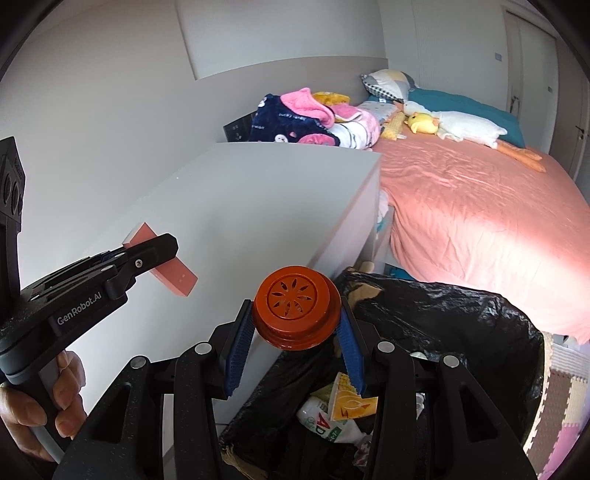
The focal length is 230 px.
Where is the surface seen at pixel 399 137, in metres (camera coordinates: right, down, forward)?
(0.588, -0.628, 1.071)

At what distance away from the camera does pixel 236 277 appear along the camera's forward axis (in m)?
0.244

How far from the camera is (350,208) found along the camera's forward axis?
1.007ft

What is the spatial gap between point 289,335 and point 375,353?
0.129 feet

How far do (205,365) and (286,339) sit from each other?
4.2 centimetres

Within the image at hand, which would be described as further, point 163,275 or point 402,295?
point 402,295

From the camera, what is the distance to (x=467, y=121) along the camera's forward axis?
0.953 metres

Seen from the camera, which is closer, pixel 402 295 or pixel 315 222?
pixel 315 222

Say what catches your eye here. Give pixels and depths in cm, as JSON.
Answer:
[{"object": "plush duck", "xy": [454, 124], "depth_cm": 100.2}, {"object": "black trash bag", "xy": [443, 318], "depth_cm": 28.8}, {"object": "orange round cap", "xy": [297, 314], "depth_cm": 9.7}, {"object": "pink sheet", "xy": [479, 222], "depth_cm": 60.1}]

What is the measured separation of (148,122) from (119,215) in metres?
0.243

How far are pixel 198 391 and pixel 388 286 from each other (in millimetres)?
308

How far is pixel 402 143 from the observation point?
1.009 metres

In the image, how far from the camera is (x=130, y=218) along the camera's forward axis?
0.403m

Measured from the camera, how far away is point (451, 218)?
65.5 cm

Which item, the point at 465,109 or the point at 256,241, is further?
the point at 465,109

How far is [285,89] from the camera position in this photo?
2.522 feet

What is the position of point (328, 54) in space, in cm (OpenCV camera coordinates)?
(18.4, -107.9, 90.7)

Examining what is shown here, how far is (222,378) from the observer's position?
0.212ft
